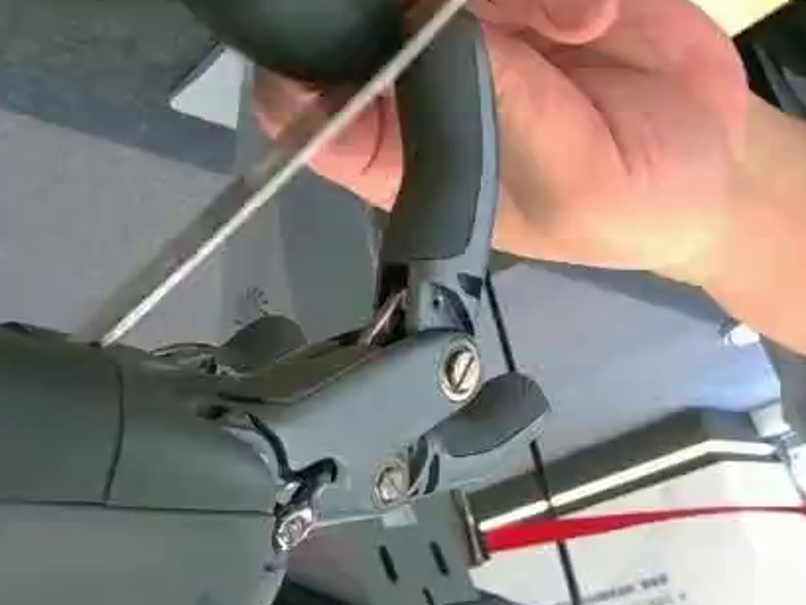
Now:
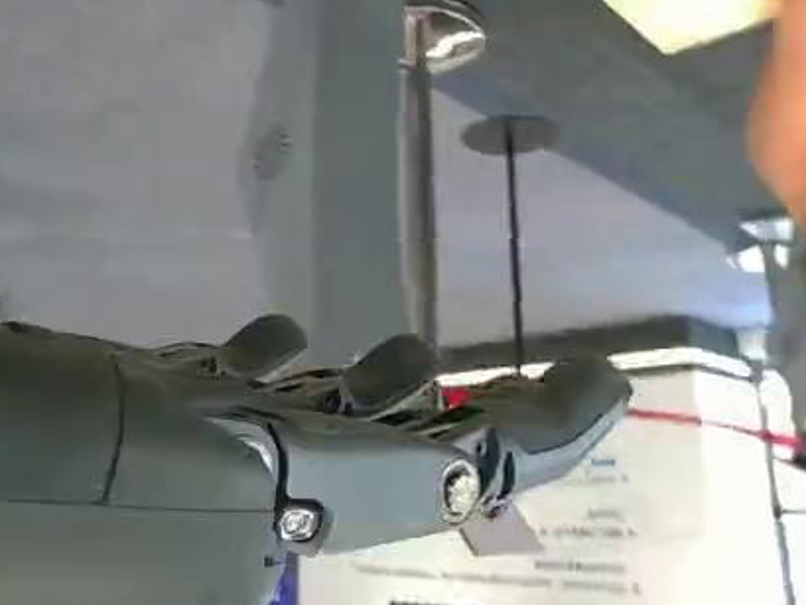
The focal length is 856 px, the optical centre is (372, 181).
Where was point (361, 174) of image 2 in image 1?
[346, 315]
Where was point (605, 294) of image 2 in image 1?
[611, 402]
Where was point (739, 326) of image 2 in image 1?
[752, 405]
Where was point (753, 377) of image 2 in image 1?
[780, 455]
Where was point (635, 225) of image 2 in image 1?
[623, 323]
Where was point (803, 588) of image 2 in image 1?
out of view
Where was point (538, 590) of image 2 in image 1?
out of view
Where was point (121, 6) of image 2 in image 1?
[74, 205]
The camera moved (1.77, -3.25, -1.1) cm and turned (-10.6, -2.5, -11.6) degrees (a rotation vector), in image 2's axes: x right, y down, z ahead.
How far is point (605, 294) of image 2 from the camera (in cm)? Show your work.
In image 1: (611, 402)
Lens distortion: small
With the camera's turn undone = (611, 402) rotated by (10.6, 2.5, 11.6) degrees = (610, 287)
Disparity in y = 287 - 294 = -7 px, too small to triangulate
Depth by eye ≈ 454.8 cm
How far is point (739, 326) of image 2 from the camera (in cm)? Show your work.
In image 1: (752, 405)
Lens distortion: small
With the camera's turn undone = (752, 405) rotated by (10.6, 2.5, 11.6) degrees = (745, 319)
Disparity in y = 319 - 326 = -7 px, too small to triangulate
Depth by eye ≈ 535.9 cm
